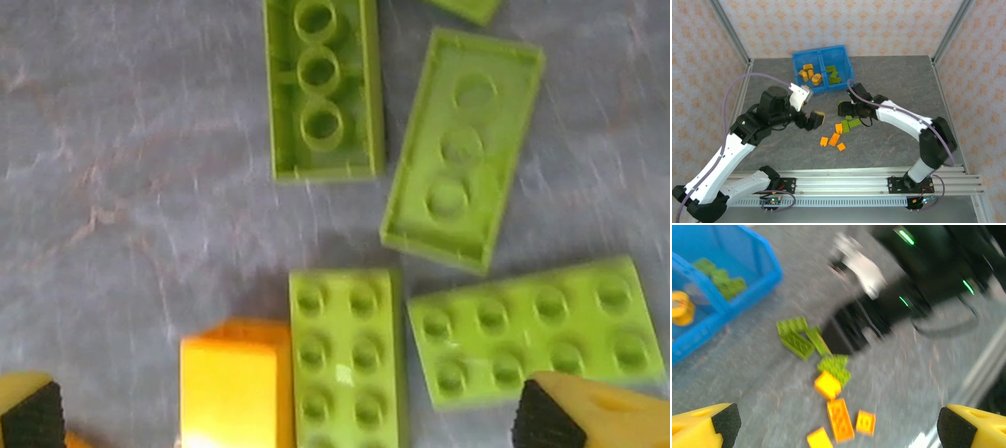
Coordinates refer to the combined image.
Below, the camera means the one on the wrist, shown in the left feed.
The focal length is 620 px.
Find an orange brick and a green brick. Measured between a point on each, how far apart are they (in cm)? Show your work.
Orange brick: at (236, 402), depth ≈ 18.2 cm
Green brick: at (348, 374), depth ≈ 18.3 cm
Gap in the image plane ≈ 3.4 cm
Depth gap = 18.3 − 18.2 = 0.1 cm
Total distance = √(gap in the image plane² + depth gap²) = √(3.4² + 0.1²) = 3.4 cm
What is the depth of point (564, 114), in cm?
18.1
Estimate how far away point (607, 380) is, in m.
0.167
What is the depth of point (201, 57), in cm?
22.3
